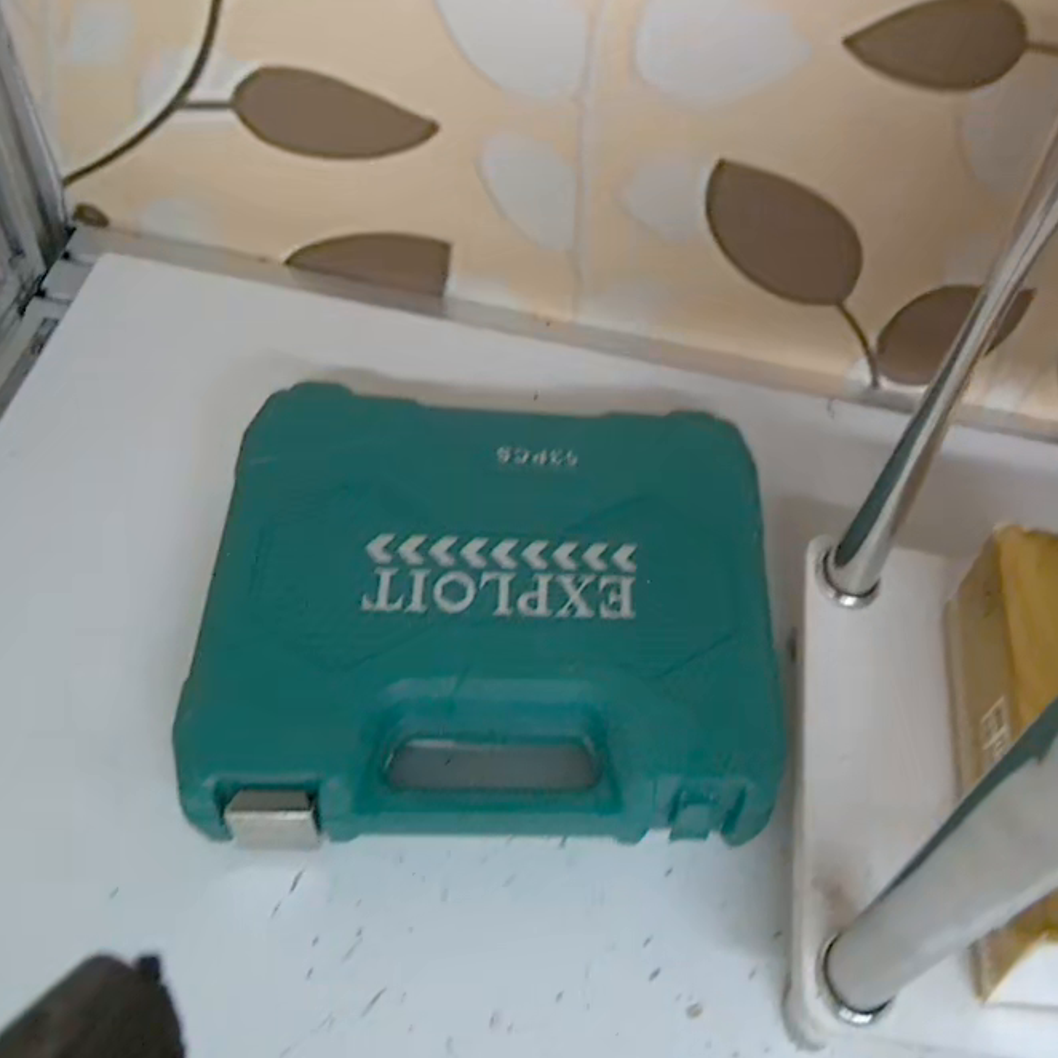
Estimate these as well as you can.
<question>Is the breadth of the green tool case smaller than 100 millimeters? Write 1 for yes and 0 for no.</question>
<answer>0</answer>
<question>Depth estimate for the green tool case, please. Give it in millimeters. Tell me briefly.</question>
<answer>The depth is 463 millimeters.</answer>
